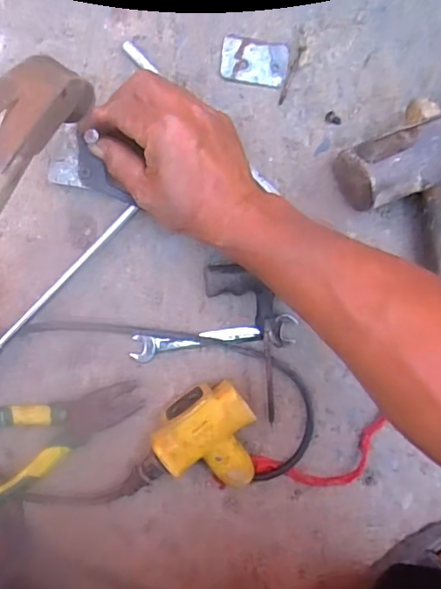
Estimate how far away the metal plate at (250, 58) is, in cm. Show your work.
Edges: (220, 56), (288, 67)
Real size: about 5.5 cm
Size in the image = sqrt((288 - 220)^2 + (67 - 56)^2) = 69 px
Focal length: about 530 px
Distance = focal length * real size / size in the image = 530 * 5.5 / 69 = 42.2 cm
